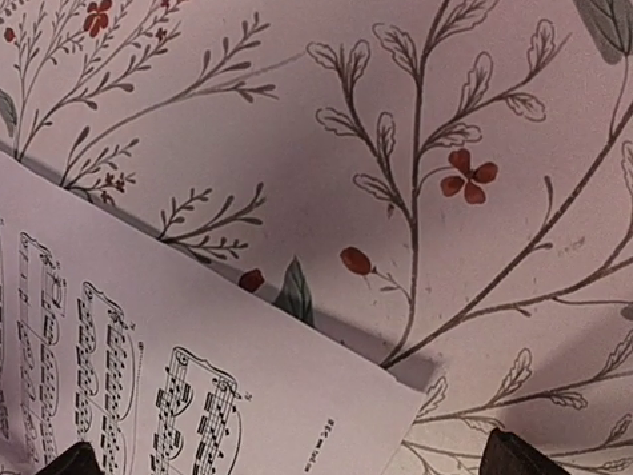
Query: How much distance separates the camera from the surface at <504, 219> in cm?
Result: The depth is 9.3 centimeters.
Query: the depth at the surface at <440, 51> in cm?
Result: About 9.2 centimeters.
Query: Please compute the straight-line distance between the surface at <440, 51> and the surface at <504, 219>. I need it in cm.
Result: Somewhere around 3.9 centimeters.
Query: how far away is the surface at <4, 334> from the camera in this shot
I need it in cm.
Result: Roughly 18.8 centimeters from the viewpoint.
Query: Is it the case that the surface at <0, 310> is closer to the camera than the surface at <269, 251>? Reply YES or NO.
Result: NO.
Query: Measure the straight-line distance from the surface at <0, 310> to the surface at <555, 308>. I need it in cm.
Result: I get 23.2 centimeters.
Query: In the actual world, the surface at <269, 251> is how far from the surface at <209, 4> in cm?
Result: It's about 7.0 centimeters.
